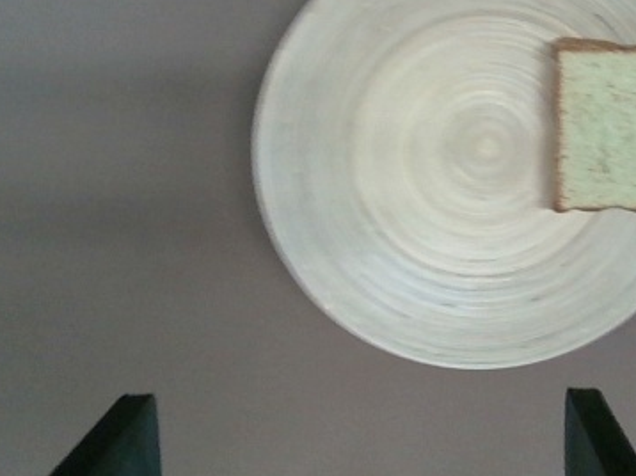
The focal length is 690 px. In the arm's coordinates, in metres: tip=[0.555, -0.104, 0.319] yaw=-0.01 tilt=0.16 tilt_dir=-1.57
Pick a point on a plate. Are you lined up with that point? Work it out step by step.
Plate: at (405, 118)
Going straight down, the gripper lands at: (392, 123)
Gap right in the image ≈ 0.009 m
Gap up in the image ≈ 0.003 m
Image right, in the arm's axes = (cos(yaw), sin(yaw)) = (cos(-0.01), sin(-0.01)) = (1.000, -0.010)
Image up, in the arm's axes = (-sin(yaw), cos(yaw)) = (0.010, 1.000)
Move = gap right × image right + gap up × image up = 0.009 × (1.000, -0.010) + 0.003 × (0.010, 1.000) = (0.009, 0.003) m
New position = tip + move = (0.555, -0.104) + (0.009, 0.003) = (0.564, -0.101) m
Distance to move = √(0.009² + 0.003²) = 0.009 m
Lined up (within 0.02 m)? 0.009 < 0.02, so yes
